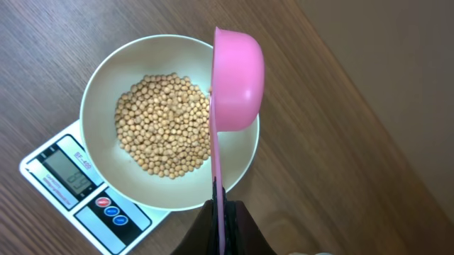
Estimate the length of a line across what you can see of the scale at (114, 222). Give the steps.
Actual size ≈ 15.2 cm
Edges: (45, 142), (141, 238)
Apparent size = √((141 − 45)² + (238 − 142)²) = 136 px
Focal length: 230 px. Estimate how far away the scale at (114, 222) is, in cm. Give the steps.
Depth = focal length × actual size / apparent size = 230 × 15.2 / 136 = 25.7 cm
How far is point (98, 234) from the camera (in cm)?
25.6
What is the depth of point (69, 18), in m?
0.286
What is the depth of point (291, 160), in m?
0.375
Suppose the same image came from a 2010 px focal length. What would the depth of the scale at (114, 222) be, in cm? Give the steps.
Depth = focal length × actual size / apparent size = 2010 × 15.2 / 136 = 224.6 cm
